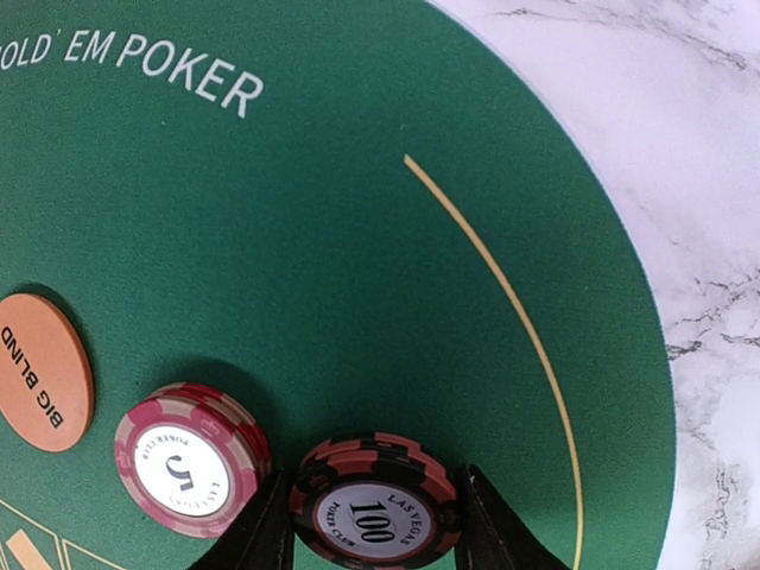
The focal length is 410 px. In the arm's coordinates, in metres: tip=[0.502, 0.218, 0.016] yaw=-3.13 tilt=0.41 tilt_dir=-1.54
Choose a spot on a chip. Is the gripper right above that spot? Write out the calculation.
Chip: pixel (185, 462)
Spot straight below the gripper: (375, 489)
Gap right in the picture ≈ -0.045 m
Gap up in the picture ≈ 0.011 m
Picture right, in the arm's axes = (cos(yaw), sin(yaw)) = (cos(-3.13), sin(-3.13)) = (-1.000, -0.012)
Picture up, in the arm's axes = (-sin(yaw), cos(yaw)) = (0.012, -1.000)
Move = gap right * picture right + gap up * picture up = -0.045 * (-1.000, -0.012) + 0.011 * (0.012, -1.000) = (0.045, -0.010) m
Goal = tip + move = (0.502, 0.218) + (0.045, -0.010) = (0.547, 0.208) m
Distance to move = sqrt(0.045^2 + (-0.010)^2) = 0.046 m
Lined up (within 0.02 m)? 0.046 >= 0.02, so no
